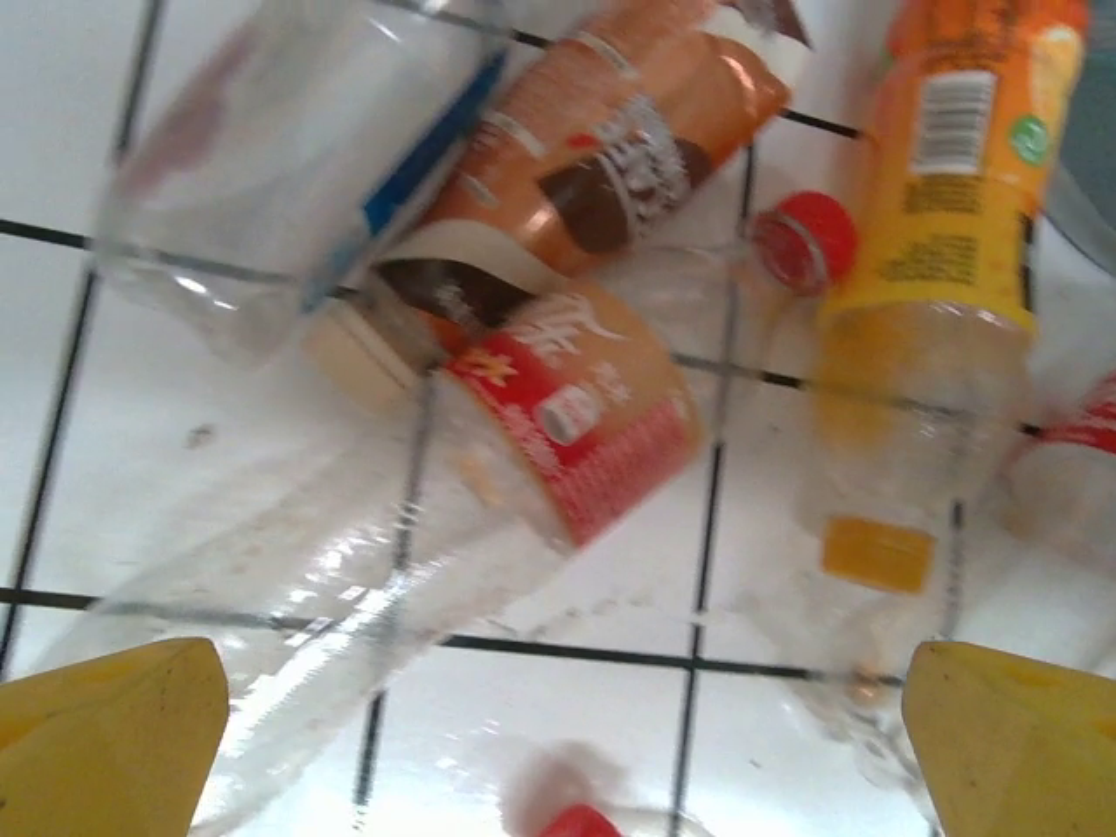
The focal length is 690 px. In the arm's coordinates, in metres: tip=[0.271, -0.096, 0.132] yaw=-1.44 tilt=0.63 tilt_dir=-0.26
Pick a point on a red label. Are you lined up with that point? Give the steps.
Red label: at (579, 382)
Going straight down, the gripper lands at: (465, 587)
Offset right in the image ≈ 0.021 m
Offset up in the image ≈ 0.052 m
Image right, in the arm's axes = (cos(yaw), sin(yaw)) = (cos(-1.44), sin(-1.44)) = (0.130, -0.991)
Image up, in the arm's axes = (-sin(yaw), cos(yaw)) = (0.991, 0.130)
Move = offset right × image right + offset up × image up = 0.021 × (0.130, -0.991) + 0.052 × (0.991, 0.130) = (0.054, -0.014) m
Goal = tip + move = (0.271, -0.096) + (0.054, -0.014) = (0.325, -0.110) m
Distance to move = √(0.054² + (-0.014)²) = 0.056 m
Lined up (within 0.02 m)? 0.056 ≥ 0.02, so no
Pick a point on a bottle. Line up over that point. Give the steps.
Bottle: at (288, 161)
Going straight down, the gripper lands at: (465, 587)
Offset right in the image ≈ -0.048 m
Offset up in the image ≈ 0.108 m
Image right, in the arm's axes = (cos(yaw), sin(yaw)) = (cos(-1.44), sin(-1.44)) = (0.130, -0.991)
Image up, in the arm's axes = (-sin(yaw), cos(yaw)) = (0.991, 0.130)
Move = offset right × image right + offset up × image up = -0.048 × (0.130, -0.991) + 0.108 × (0.991, 0.130) = (0.101, 0.062) m
Goal = tip + move = (0.271, -0.096) + (0.101, 0.062) = (0.372, -0.034) m
Distance to move = √(0.101² + 0.062²) = 0.119 m
Lined up already (within 0.02 m)? 0.119 ≥ 0.02, so no
